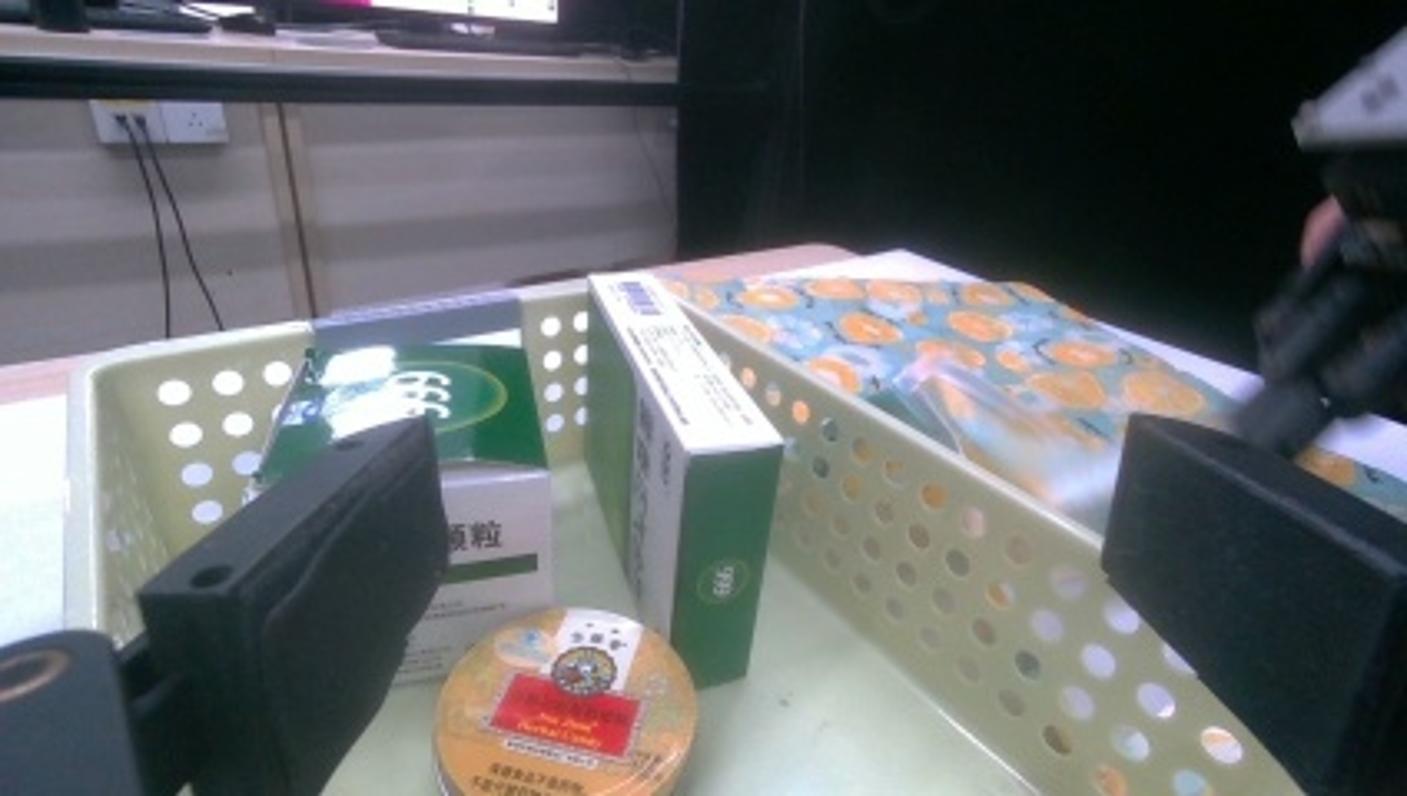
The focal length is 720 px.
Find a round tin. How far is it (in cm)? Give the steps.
Location: (565, 708)
Endpoints: (443, 701), (695, 701)
Size in the image = 695 - 443 = 252 px
Actual size ≈ 6.8 cm
Distance = focal length × actual size / size in the image = 720 × 6.8 / 252 = 19.4 cm
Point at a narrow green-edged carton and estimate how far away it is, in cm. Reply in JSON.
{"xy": [685, 446], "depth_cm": 19.0}
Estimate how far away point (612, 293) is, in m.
0.28
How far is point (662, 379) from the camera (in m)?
0.22
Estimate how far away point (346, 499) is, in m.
0.07
